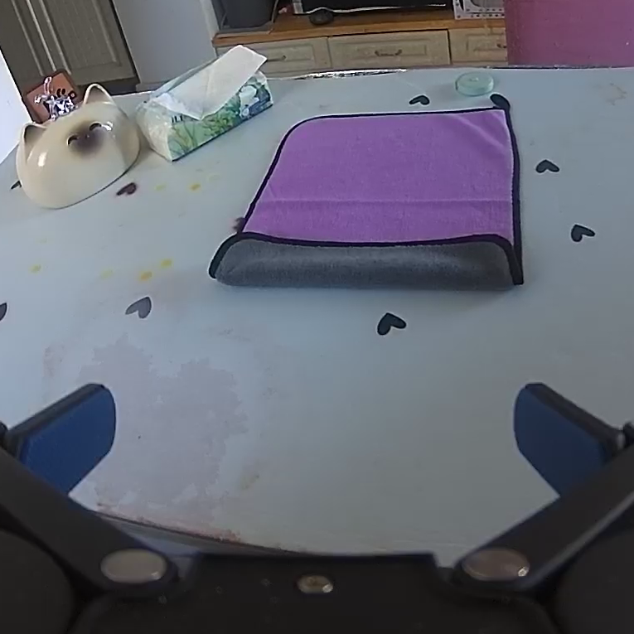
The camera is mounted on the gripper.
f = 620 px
Quick question, how long is the tissue pack? A rough figure will do. Reply in plain English.
=> Roughly 0.17m.
